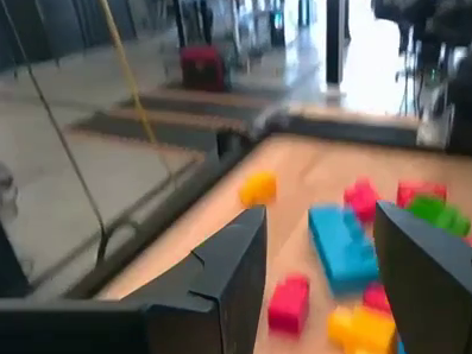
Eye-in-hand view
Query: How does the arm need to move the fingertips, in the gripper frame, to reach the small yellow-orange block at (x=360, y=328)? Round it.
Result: 6 cm right / 20 cm down / 17 cm forward
